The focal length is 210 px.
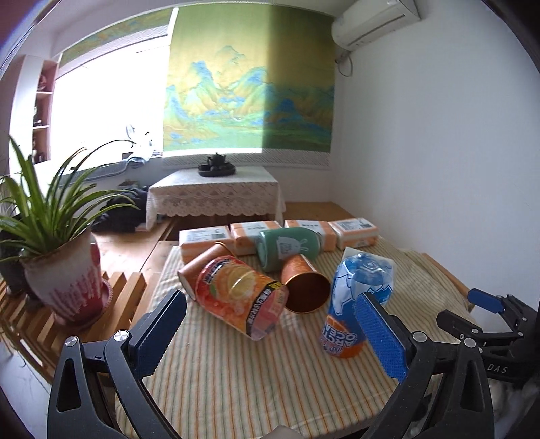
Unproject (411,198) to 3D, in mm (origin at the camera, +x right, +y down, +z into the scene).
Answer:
(813, -183, 994)

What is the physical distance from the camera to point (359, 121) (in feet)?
4.553

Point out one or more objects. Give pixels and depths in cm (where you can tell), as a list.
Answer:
- orange fruit-print cup [241,297]: 22.2 cm
- green cup [287,248]: 36.0 cm
- striped cloth [236,371]: 19.8 cm
- potted plant [64,270]

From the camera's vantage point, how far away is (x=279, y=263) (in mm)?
358

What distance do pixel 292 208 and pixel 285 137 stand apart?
619 mm

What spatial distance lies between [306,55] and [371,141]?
0.986 m

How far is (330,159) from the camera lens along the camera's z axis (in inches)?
70.65

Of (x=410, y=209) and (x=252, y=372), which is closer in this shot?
(x=252, y=372)

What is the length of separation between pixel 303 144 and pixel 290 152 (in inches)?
5.49

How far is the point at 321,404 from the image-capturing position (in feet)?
0.522

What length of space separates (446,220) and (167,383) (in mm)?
1171

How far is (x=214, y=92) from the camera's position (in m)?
1.384

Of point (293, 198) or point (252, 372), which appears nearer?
point (252, 372)

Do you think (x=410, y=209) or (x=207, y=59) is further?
(x=207, y=59)

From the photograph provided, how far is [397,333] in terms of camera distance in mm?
66

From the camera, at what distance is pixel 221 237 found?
1.354 feet

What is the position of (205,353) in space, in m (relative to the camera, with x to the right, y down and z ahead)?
(-0.082, 0.154, 0.216)

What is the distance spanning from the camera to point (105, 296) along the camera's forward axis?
284 mm
